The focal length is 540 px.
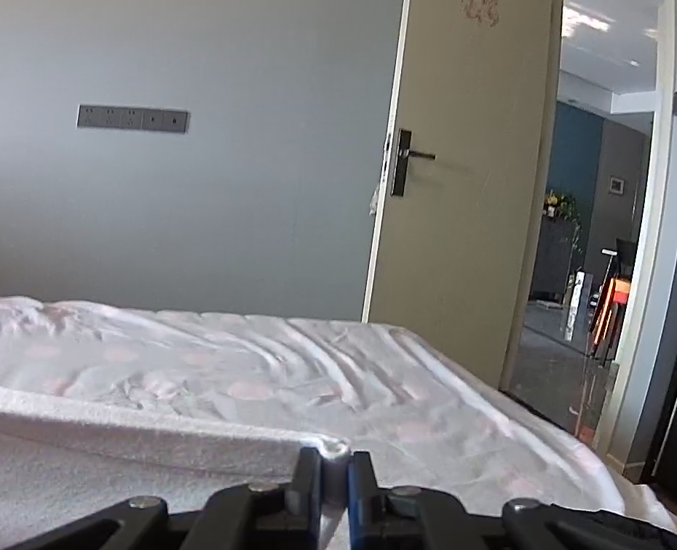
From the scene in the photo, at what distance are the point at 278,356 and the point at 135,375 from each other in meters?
0.301

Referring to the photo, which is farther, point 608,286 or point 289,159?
point 608,286

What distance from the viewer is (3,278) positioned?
1853 millimetres

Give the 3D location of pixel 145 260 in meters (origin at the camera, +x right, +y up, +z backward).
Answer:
(-0.742, 0.068, -2.008)

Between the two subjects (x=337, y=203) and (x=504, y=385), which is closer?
(x=337, y=203)

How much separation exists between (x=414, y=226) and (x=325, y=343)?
103.2cm

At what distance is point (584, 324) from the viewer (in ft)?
13.201

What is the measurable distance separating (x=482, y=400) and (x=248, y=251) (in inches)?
53.02

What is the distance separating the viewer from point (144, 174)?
1982mm

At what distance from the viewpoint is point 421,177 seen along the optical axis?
6.876ft

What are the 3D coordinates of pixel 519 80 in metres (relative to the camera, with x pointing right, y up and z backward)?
(0.792, 0.876, -2.215)

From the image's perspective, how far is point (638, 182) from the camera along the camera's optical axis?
471.8 centimetres

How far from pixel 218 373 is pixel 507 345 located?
1.826 m

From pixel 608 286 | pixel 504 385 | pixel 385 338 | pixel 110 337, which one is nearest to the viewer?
pixel 110 337

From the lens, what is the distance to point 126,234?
6.498 ft

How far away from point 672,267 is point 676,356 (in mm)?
307

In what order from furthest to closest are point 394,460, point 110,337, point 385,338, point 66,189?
point 66,189
point 385,338
point 110,337
point 394,460

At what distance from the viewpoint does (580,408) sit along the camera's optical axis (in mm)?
2573

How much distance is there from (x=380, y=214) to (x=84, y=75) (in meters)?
1.291

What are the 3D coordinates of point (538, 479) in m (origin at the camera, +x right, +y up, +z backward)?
(0.275, -0.275, -0.671)

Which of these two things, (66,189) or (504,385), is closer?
(66,189)

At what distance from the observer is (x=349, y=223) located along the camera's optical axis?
2163mm

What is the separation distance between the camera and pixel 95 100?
74.49 inches
